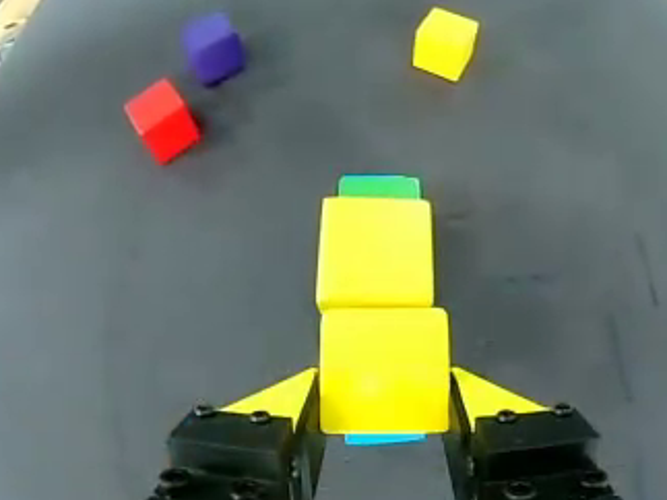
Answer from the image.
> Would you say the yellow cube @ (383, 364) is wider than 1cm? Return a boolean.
true
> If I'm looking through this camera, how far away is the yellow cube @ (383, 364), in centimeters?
Roughly 9.6cm.
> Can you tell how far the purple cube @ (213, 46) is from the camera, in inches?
9.1in from the camera.
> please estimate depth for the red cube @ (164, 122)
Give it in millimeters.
204mm from the camera.
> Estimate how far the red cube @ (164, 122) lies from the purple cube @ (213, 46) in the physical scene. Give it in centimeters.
Around 6.0cm.
